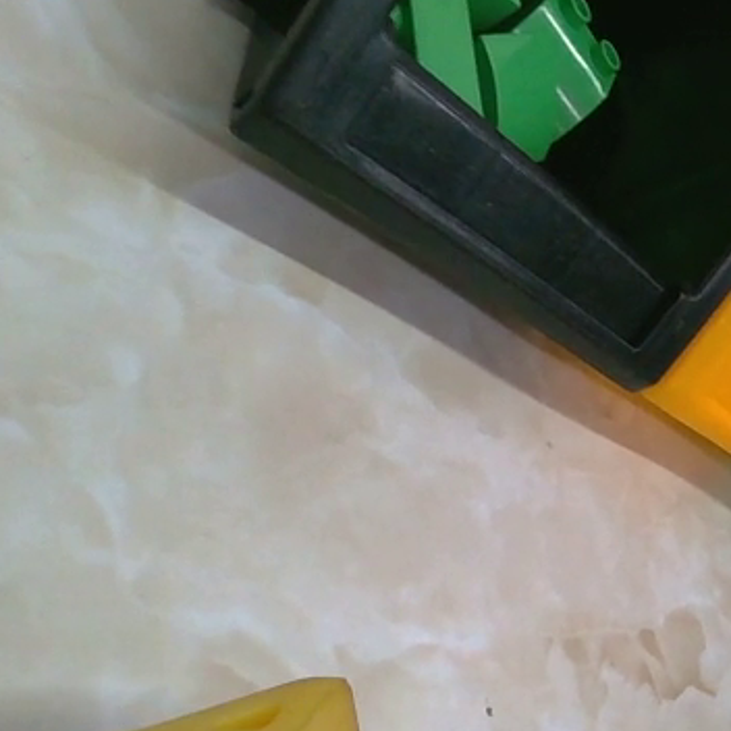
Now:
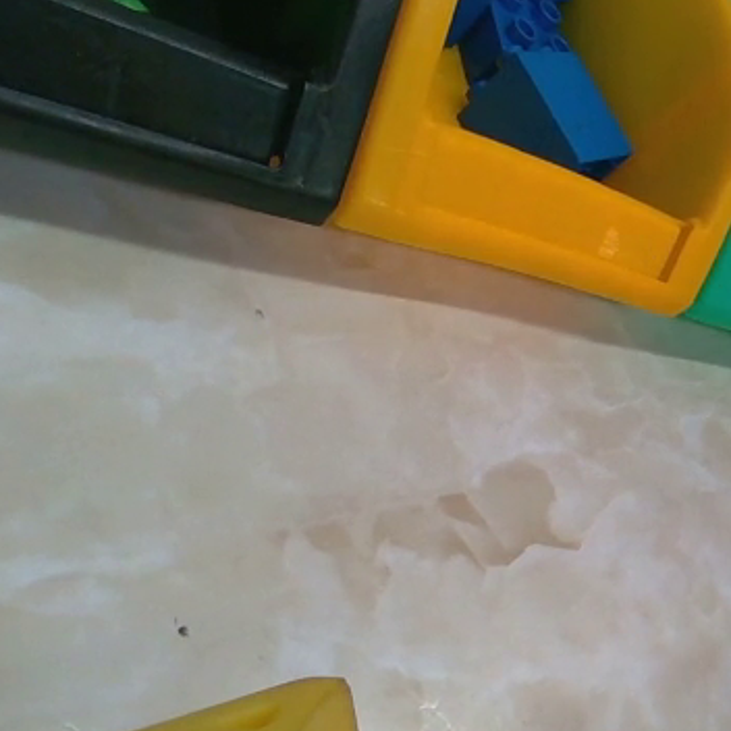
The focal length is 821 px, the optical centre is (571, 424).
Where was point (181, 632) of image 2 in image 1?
[488, 712]
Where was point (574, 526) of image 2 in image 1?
[714, 675]
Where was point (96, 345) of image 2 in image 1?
[458, 450]
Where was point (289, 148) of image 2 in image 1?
[650, 337]
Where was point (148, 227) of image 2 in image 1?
[493, 355]
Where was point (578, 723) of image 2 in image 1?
out of view
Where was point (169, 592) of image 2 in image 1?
[484, 675]
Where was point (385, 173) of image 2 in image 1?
[696, 367]
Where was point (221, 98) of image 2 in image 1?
[622, 291]
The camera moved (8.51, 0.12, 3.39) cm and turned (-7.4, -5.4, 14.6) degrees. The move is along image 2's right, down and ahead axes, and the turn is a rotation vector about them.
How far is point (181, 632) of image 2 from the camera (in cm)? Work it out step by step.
Same point in image 1: (488, 712)
Lens distortion: small
With the camera's turn undone = (488, 712) rotated by (7.4, 5.4, -14.6) degrees = (626, 600)
Disparity in x = 626 - 181 = 445 px
Pixels from centre = 626 - 571 = 55 px
Depth = (focal length * move right - pixels from centre * move ahead) / disparity = (821 * 8.51 - 55 * 3.39) / 445 = (6986.71 - 186.45) / 445 = 6800.26 / 445 = 15.3 cm
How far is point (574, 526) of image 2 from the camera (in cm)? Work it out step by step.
Same point in image 1: (714, 675)
Lens distortion: small
With the camera's turn undone = (714, 675) rotated by (7.4, 5.4, -14.6) degrees = (835, 515)
Disparity in x = 835 - 574 = 261 px
Pixels from centre = 835 - 571 = 264 px
Depth = (focal length * move right - pixels from centre * move ahead) / disparity = (821 * 8.51 - 264 * 3.39) / 261 = (6986.71 - 894.96) / 261 = 6091.75 / 261 = 23.3 cm
